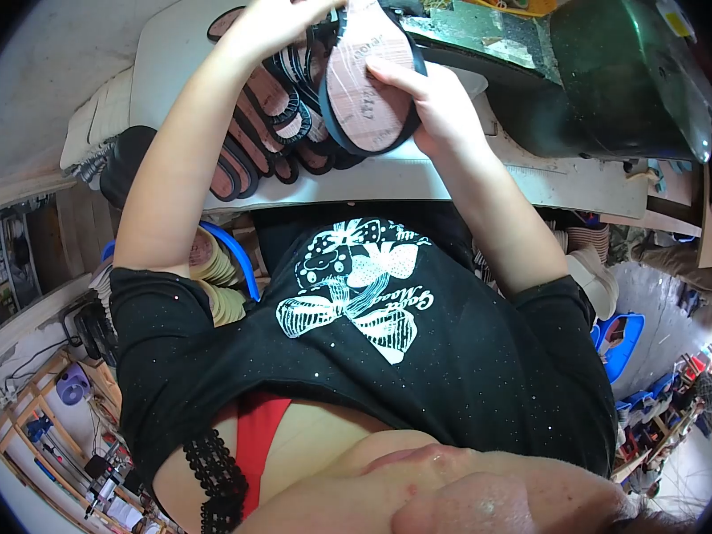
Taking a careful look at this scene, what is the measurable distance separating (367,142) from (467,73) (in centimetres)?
23.1

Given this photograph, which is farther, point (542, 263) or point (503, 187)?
point (542, 263)

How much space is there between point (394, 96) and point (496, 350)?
22.9 cm

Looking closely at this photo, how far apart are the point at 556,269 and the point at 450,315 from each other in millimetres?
173

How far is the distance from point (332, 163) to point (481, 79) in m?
0.262

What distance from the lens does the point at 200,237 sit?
420 millimetres

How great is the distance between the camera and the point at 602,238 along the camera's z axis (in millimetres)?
660

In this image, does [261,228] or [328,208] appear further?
[261,228]

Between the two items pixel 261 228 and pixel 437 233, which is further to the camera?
pixel 261 228

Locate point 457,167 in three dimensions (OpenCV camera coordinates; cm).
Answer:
(8.8, -8.7, 21.4)

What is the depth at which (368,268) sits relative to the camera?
0.292 metres

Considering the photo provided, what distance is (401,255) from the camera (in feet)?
0.887

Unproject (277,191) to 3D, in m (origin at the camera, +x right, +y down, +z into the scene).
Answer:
(-0.125, -0.120, 0.410)

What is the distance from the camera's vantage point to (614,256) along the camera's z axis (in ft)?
2.986

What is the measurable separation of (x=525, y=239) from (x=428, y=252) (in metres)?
0.104

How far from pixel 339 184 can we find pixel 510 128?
0.964ft

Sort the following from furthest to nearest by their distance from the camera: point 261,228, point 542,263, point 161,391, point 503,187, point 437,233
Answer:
point 261,228 > point 437,233 > point 542,263 > point 503,187 > point 161,391

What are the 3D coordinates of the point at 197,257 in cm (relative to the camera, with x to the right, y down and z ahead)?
(-27.5, -1.9, 41.6)

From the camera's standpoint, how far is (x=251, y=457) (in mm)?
147

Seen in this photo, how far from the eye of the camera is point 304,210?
1.559 ft

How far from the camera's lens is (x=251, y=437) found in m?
0.159

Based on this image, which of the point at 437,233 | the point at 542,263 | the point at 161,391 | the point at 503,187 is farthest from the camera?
the point at 437,233

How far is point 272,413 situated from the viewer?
17.4 centimetres
